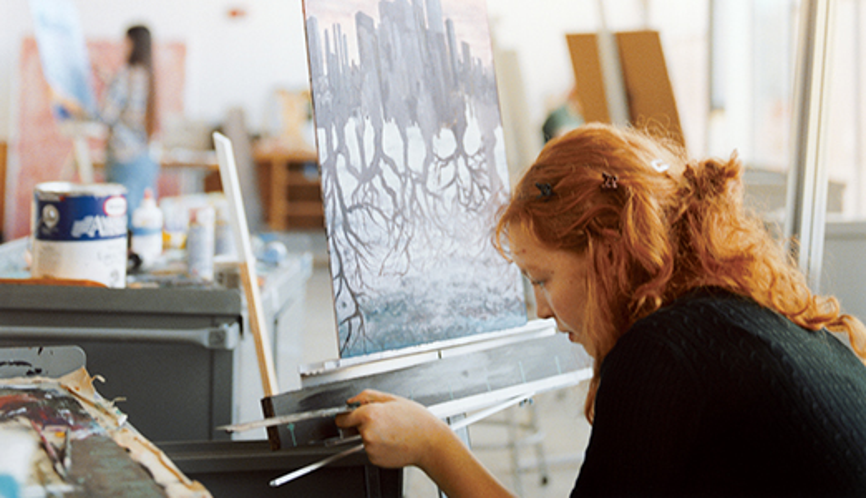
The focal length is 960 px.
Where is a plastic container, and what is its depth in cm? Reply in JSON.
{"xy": [148, 229], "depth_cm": 215.8}
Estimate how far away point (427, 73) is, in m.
1.737
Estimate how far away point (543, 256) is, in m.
1.469
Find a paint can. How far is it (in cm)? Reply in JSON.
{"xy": [80, 233], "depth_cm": 177.8}
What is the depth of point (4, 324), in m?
1.758
